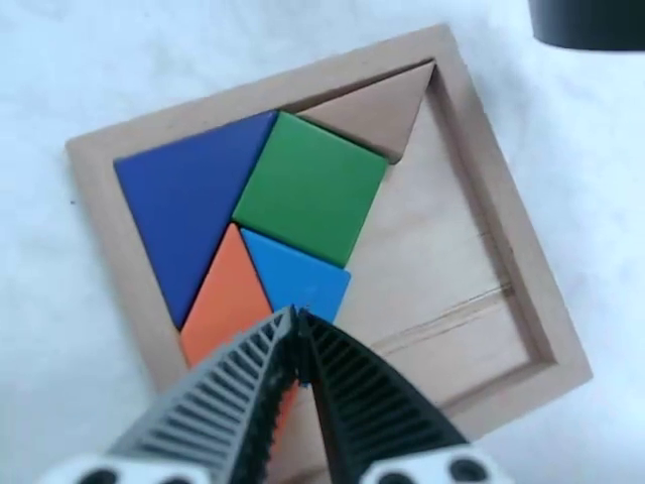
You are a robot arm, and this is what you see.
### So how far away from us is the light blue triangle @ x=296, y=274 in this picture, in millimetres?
135mm

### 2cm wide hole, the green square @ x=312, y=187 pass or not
no

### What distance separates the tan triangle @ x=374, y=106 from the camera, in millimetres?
144mm

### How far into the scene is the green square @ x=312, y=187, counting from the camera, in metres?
0.138m

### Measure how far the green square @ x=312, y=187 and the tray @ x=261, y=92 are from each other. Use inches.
1.3in

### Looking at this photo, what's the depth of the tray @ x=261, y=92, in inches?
5.5in

